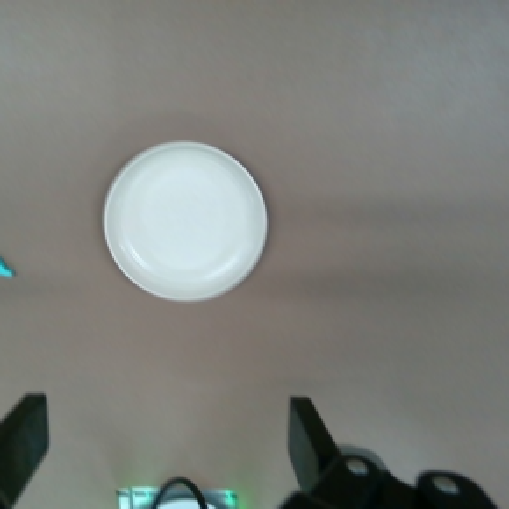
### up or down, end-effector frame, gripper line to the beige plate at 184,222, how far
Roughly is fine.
61 mm up.

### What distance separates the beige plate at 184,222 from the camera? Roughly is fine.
521 mm.

